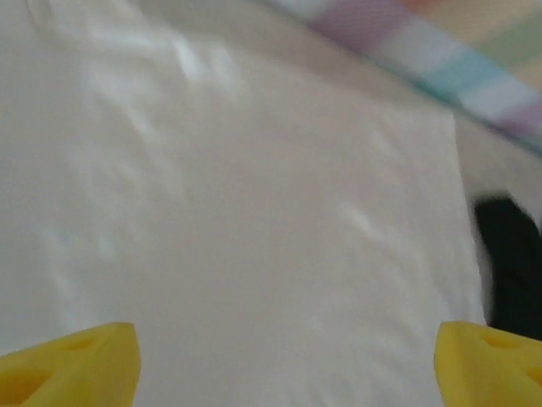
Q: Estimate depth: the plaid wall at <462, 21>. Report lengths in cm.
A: 44.2 cm
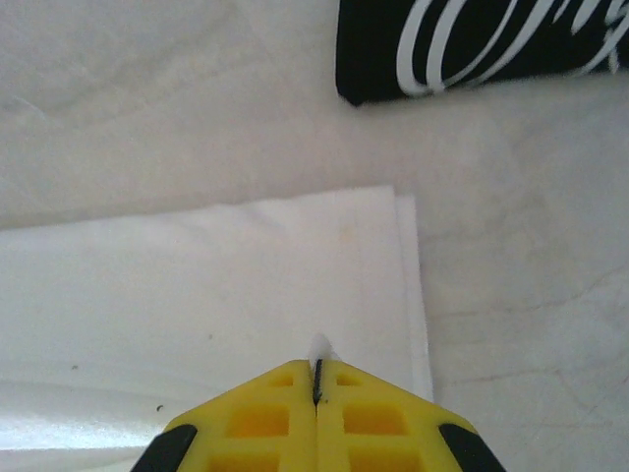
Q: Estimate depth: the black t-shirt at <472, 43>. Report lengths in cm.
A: 11.5 cm
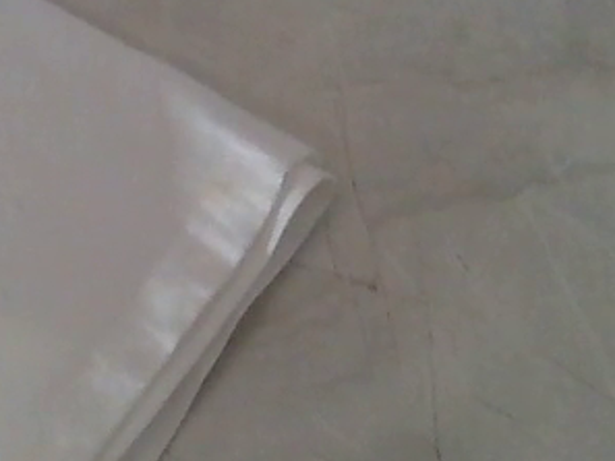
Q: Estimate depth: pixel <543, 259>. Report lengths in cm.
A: 20.9 cm
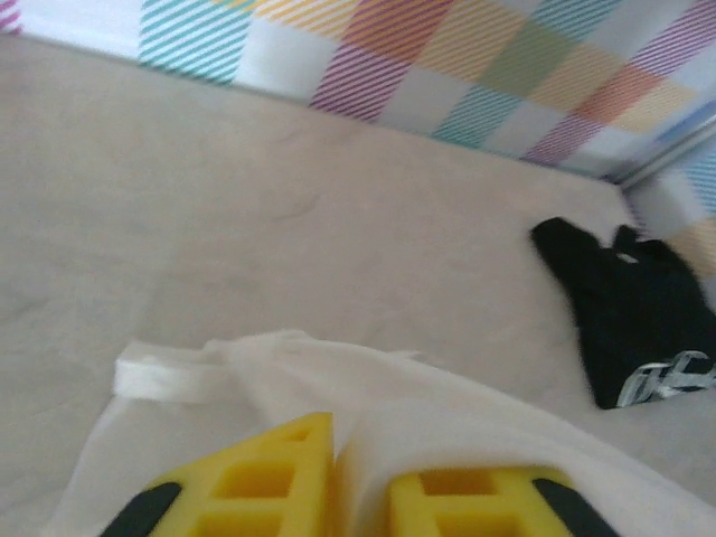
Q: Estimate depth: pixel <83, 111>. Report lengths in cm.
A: 35.6 cm
